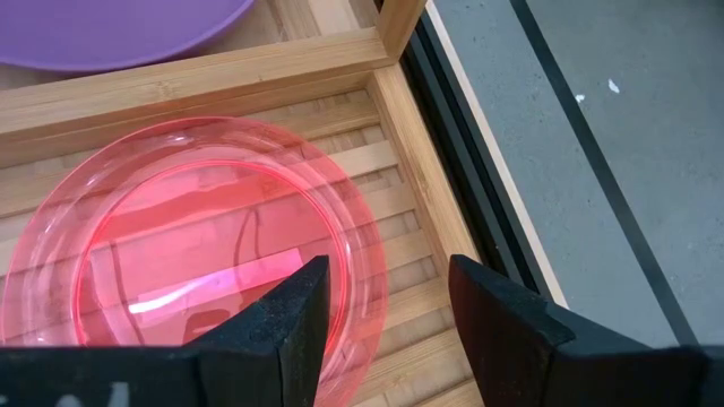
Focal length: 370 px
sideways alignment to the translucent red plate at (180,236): Left: 0.097 m
